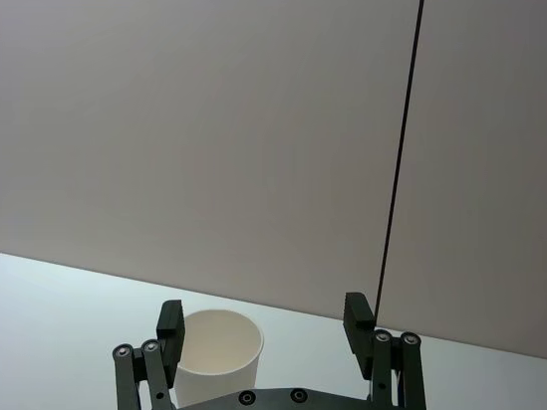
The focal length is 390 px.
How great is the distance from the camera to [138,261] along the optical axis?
2.159 ft

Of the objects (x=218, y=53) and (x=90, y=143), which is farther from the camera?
(x=90, y=143)

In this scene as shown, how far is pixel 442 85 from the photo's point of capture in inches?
18.49

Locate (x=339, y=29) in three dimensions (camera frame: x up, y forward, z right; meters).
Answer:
(0.216, 0.475, 0.080)

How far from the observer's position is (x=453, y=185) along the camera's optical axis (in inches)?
19.80

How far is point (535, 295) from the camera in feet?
1.71

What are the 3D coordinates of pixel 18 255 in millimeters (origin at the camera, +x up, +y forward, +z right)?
(-94, 710, -475)

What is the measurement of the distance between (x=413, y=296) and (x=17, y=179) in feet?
2.20

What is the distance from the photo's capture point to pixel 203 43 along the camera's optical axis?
20.31 inches

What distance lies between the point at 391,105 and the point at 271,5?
196mm

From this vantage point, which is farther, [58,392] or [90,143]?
[90,143]

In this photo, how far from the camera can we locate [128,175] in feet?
1.99

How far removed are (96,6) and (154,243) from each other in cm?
36.4

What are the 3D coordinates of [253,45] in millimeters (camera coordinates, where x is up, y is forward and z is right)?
(209, 503, -26)

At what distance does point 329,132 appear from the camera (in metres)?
0.52

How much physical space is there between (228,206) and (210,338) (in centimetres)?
22.1

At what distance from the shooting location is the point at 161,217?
618 millimetres

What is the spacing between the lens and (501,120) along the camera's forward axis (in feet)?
1.53

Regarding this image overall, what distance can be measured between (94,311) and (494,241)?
57.2cm

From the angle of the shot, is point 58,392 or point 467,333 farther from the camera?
point 467,333

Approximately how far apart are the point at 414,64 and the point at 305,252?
29.1 cm
